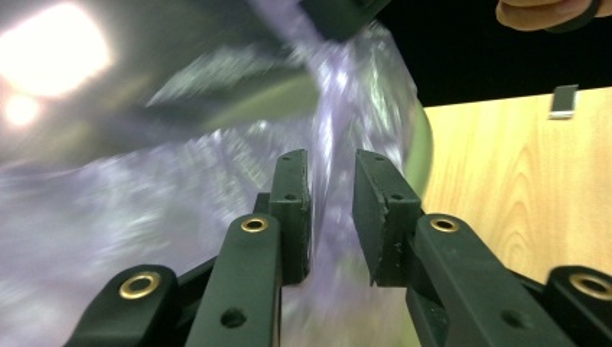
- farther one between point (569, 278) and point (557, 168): point (557, 168)
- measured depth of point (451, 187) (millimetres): 362
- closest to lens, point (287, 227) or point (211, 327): point (211, 327)
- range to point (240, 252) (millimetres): 66
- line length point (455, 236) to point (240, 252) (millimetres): 47
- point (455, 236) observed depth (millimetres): 70
